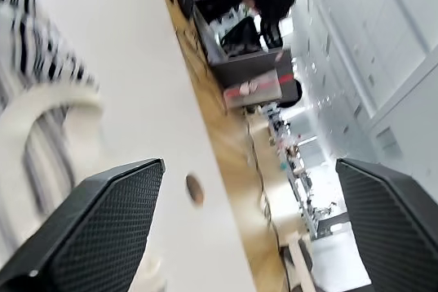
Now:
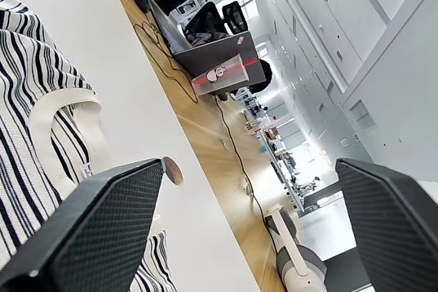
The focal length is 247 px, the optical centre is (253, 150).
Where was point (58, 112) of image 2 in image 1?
moved
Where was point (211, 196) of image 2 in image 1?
[230, 220]
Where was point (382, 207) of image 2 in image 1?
on the gripper
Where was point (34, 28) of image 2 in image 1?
moved
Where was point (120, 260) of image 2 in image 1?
on the gripper
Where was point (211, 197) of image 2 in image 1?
[230, 221]
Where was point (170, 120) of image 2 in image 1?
[198, 132]
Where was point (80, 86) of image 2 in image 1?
moved
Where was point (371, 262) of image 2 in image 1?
on the gripper
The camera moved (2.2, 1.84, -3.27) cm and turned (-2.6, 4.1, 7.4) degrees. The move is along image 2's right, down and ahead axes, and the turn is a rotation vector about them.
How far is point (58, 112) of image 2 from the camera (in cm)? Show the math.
Match in image 1: it moved, so can't triangulate
Depth ≈ 20.9 cm
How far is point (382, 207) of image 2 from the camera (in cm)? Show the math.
Match in image 1: it moves with the camera, so can't triangulate
Depth ≈ 6.9 cm
